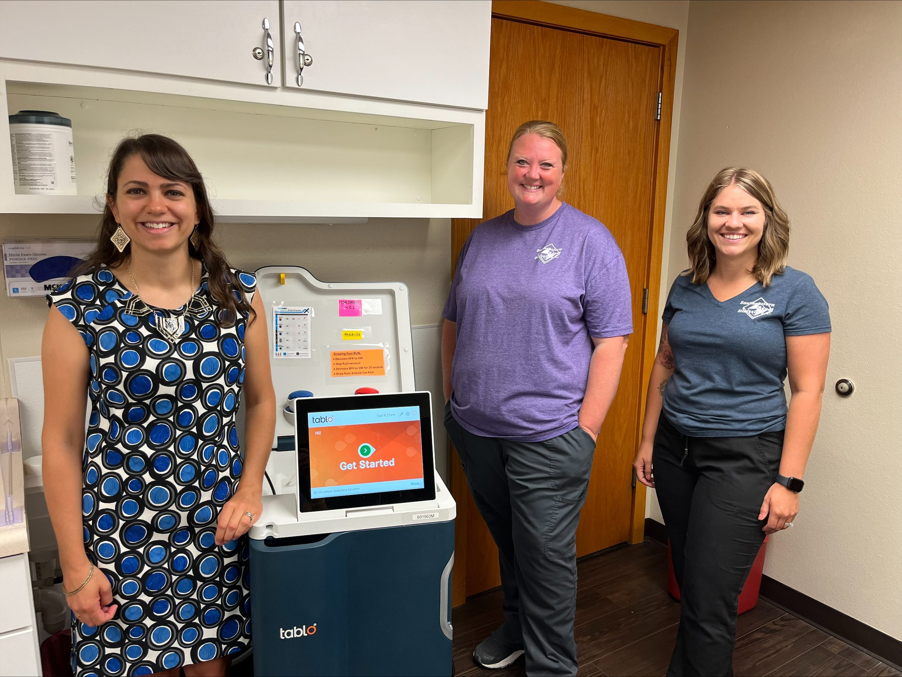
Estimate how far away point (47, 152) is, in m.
1.34
